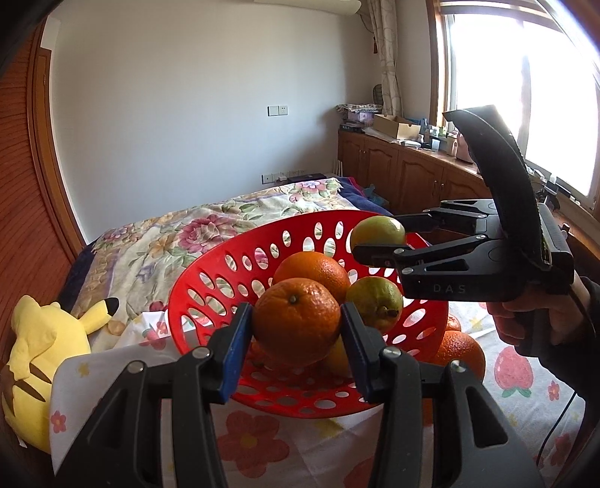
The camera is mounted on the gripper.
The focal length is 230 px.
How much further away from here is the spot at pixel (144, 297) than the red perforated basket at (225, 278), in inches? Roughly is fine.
15 inches.
